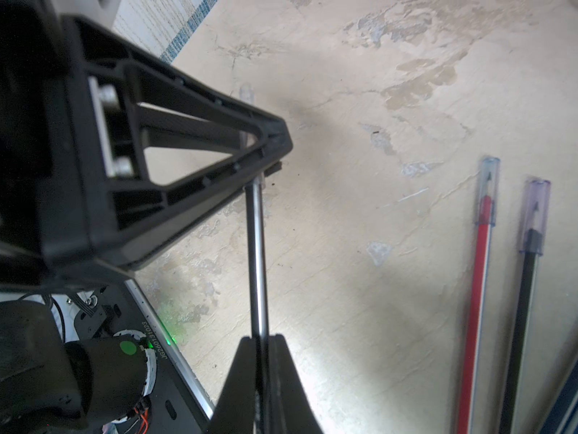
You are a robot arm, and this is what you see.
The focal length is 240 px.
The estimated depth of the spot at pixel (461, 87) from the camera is 22.1 cm.
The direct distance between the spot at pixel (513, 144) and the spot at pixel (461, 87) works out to 6.0 cm.
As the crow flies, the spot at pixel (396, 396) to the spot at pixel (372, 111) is 21.2 cm.
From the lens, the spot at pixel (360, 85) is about 24.8 cm away.
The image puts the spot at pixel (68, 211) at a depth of 5.5 cm.
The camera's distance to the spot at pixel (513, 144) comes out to 19.8 cm.
